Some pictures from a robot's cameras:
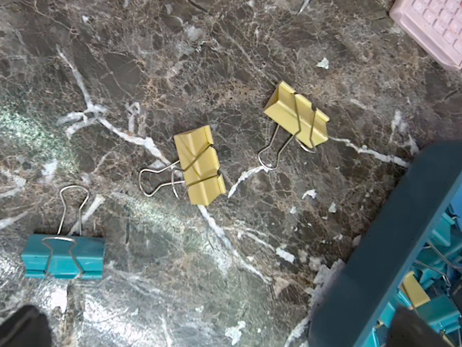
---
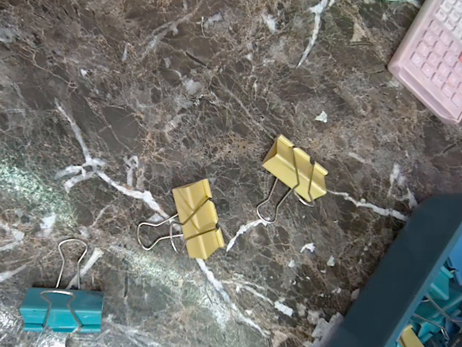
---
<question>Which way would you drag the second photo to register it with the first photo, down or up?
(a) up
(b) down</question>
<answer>a</answer>
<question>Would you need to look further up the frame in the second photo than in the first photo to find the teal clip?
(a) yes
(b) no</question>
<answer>b</answer>
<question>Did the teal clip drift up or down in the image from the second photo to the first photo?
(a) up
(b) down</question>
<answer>a</answer>
